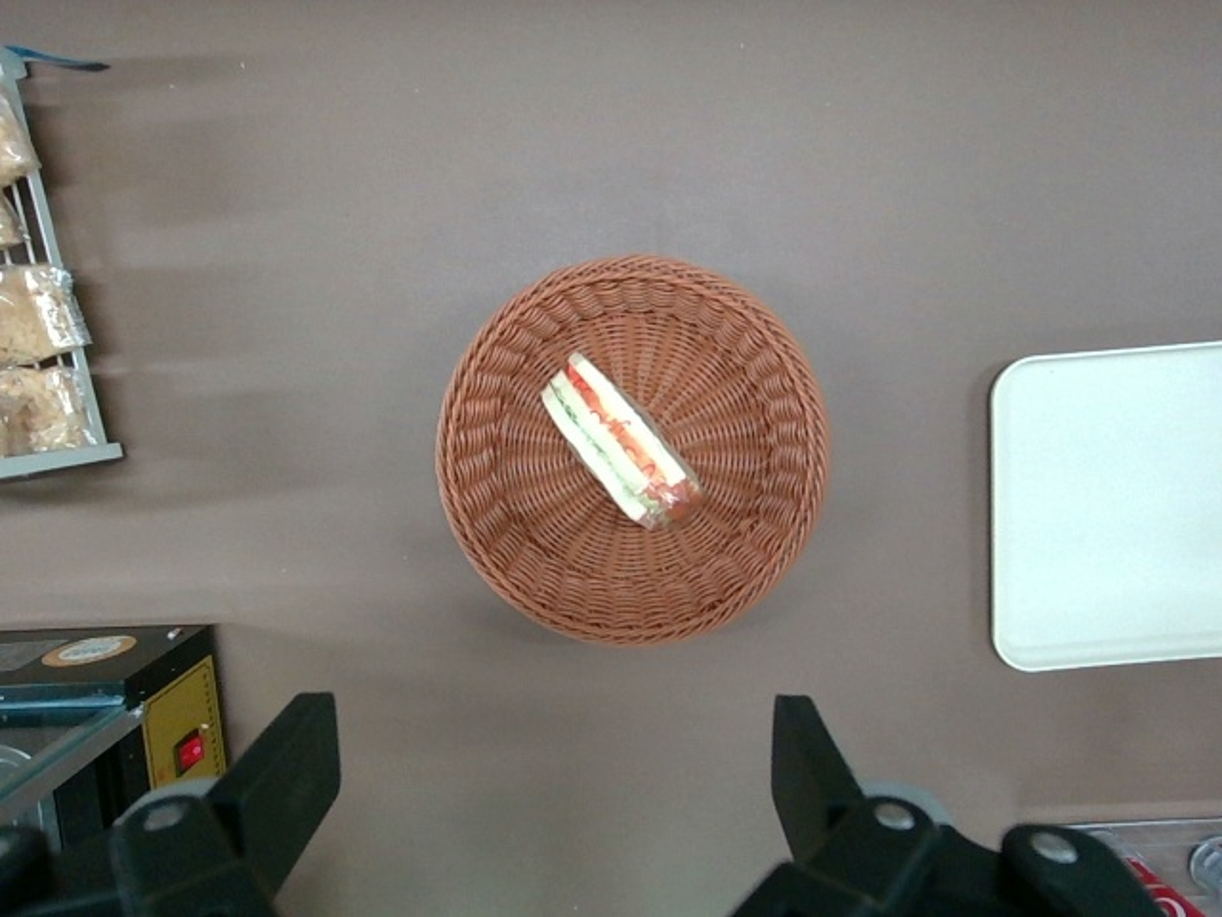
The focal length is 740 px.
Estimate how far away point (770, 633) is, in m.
0.63
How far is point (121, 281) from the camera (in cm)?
59.3
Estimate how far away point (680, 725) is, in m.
0.64
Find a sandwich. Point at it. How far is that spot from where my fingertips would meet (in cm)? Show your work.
Where the fingertips would meet: at (561, 705), depth ~ 16.3 cm
Sandwich: at (621, 446), depth ~ 50.1 cm
Ahead = object depth - fingertip depth = 50.1 - 16.3 = 33.8 cm
Right of the fingertips ~ 1.6 cm
Down from the fingertips ~ -6.8 cm
Straight-line distance = sqrt(ahead**2 + right**2 + down**2) = sqrt(33.8**2 + 1.6**2 + (-6.8)**2) = 34.5 cm
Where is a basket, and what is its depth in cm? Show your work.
Position in the image: (764, 383)
Opposite edges: (494, 590), (771, 313)
Apparent size = sqrt((771 - 494)**2 + (590 - 313)**2) = 392 px
Actual size ~ 29.3 cm
Distance = focal length * actual size / apparent size = 740 * 29.3 / 392 = 55.3 cm
